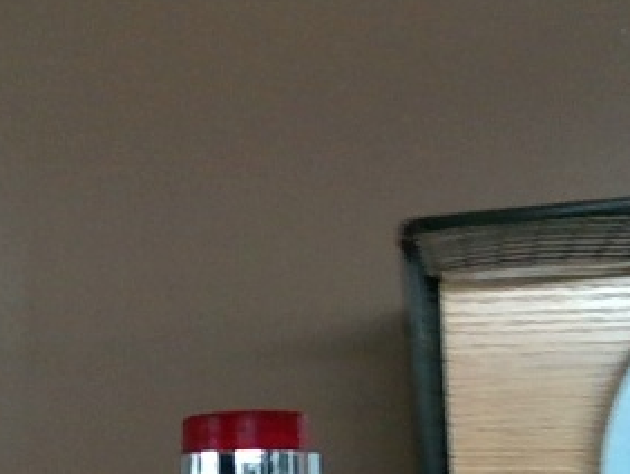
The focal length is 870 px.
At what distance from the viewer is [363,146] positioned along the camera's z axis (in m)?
0.531

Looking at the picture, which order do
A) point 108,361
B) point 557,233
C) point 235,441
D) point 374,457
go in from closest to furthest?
point 235,441, point 557,233, point 374,457, point 108,361

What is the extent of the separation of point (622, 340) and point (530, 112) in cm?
21.4

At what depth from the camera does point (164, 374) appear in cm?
53.1

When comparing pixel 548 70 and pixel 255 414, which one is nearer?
pixel 255 414

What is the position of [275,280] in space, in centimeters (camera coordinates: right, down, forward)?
(-2.4, 2.7, 52.8)

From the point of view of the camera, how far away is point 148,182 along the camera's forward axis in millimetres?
552

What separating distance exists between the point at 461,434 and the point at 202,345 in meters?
0.230

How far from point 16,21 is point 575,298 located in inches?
16.65

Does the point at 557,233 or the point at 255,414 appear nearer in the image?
the point at 255,414

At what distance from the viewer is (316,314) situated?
0.520 meters

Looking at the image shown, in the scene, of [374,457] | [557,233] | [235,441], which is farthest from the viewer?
[374,457]

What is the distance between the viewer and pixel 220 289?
0.533 m

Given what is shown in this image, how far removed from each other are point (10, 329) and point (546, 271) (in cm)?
36.0

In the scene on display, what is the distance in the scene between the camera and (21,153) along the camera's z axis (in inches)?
22.46

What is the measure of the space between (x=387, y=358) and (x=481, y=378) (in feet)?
0.556

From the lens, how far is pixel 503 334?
13.49 inches

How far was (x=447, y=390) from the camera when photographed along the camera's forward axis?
0.342 metres

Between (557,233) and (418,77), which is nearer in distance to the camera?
(557,233)

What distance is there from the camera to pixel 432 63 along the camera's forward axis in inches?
20.92

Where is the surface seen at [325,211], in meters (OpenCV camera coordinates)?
(0.006, -0.015, 0.529)

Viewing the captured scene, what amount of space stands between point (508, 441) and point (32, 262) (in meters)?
0.346

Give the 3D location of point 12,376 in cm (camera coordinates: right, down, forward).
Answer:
(-19.5, 9.0, 54.8)
